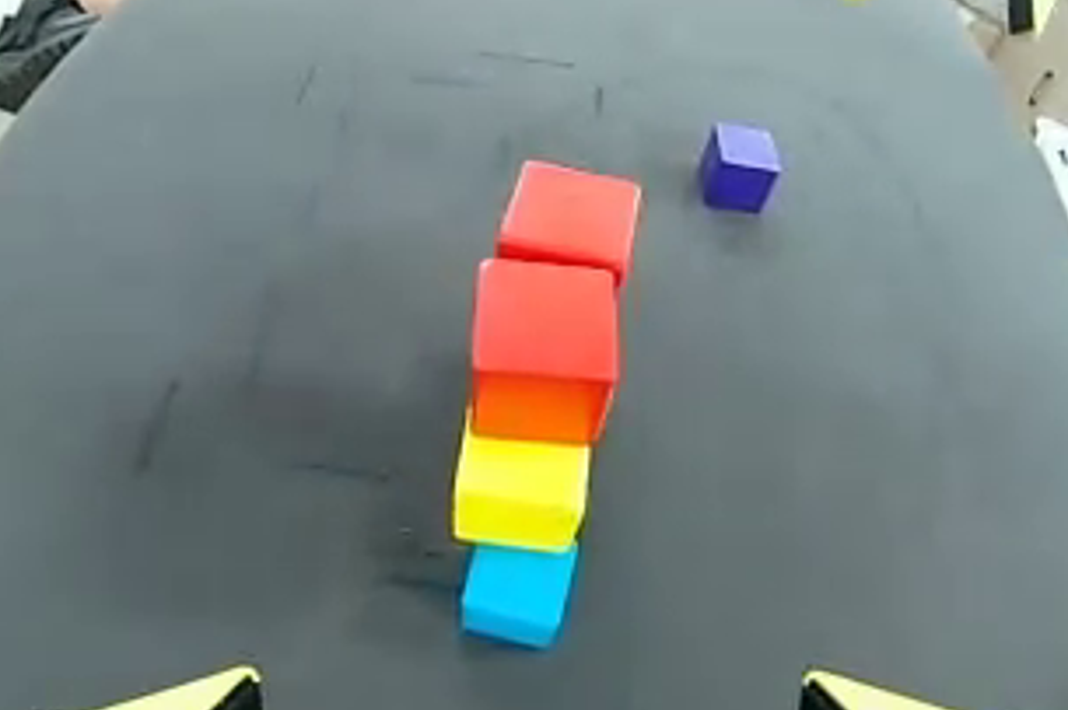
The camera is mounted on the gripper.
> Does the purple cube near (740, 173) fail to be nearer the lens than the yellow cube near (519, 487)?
yes
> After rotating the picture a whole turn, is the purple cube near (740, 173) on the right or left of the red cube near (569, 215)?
right
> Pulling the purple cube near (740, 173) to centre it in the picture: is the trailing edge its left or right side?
right
